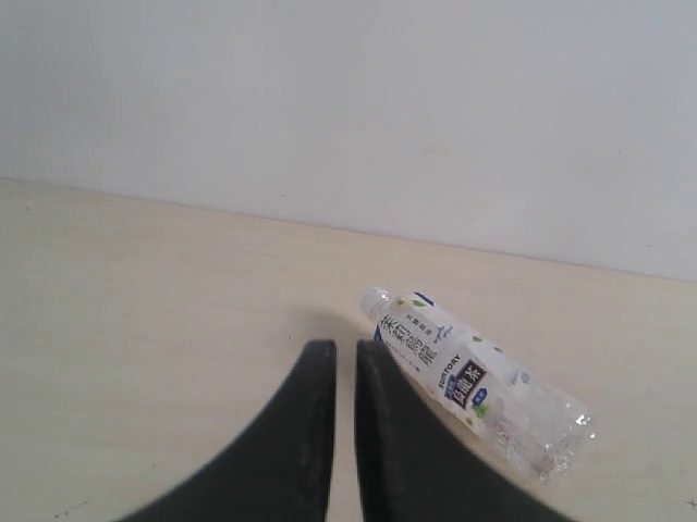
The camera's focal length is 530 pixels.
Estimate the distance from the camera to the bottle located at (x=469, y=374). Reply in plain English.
I'd say 39.2 centimeters.
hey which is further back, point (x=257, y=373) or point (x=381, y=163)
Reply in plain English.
I think point (x=381, y=163).
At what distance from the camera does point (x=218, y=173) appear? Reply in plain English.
Point (x=218, y=173) sits about 66.9 centimeters away.
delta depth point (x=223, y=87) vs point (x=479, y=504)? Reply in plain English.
About 55.4 centimeters.
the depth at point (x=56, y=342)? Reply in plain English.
Depth: 42.3 centimeters.
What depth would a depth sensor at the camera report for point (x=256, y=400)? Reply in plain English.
The depth is 40.3 centimeters.
